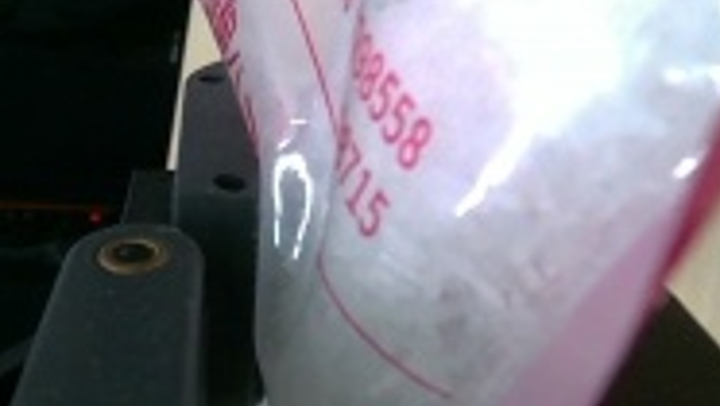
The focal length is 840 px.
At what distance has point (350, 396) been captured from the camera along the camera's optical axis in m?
0.073

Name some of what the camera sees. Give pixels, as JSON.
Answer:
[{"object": "pink-edged film", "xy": [481, 148]}]

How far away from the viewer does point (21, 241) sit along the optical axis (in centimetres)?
186.9

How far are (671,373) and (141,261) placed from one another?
0.045 metres

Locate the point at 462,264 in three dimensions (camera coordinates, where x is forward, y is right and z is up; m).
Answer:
(0.062, 0.007, -0.004)

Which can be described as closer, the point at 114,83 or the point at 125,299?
the point at 125,299

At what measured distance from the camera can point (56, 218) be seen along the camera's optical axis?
195.1cm

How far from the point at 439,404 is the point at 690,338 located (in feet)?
0.070

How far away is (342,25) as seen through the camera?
0.074m

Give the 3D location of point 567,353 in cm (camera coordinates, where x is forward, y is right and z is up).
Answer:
(6.2, 1.4, -1.0)

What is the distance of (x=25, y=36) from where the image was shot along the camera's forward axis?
1778 millimetres

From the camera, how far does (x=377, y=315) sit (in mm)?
67

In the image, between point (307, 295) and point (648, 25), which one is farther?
point (307, 295)

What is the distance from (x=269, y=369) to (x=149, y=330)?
0.068 ft

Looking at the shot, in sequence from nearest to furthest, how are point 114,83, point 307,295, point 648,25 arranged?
1. point 648,25
2. point 307,295
3. point 114,83

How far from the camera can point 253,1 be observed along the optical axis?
0.085m

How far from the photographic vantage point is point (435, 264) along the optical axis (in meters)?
0.063

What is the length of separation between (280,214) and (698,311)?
0.145 m
